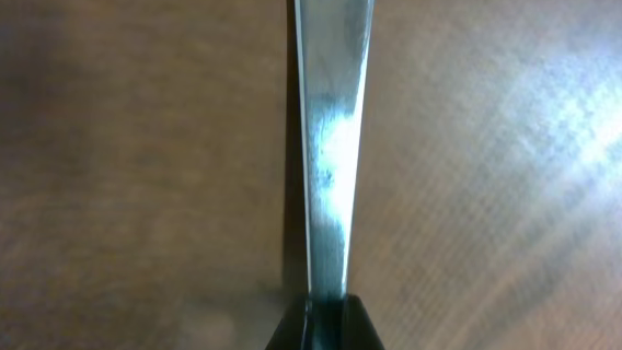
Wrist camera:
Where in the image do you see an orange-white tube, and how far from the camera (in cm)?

I can't see the orange-white tube here.

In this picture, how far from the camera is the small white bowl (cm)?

There isn't a small white bowl in this view.

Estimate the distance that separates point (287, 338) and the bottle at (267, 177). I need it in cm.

I can't spot any bottle.

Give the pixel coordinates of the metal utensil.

(326, 150)

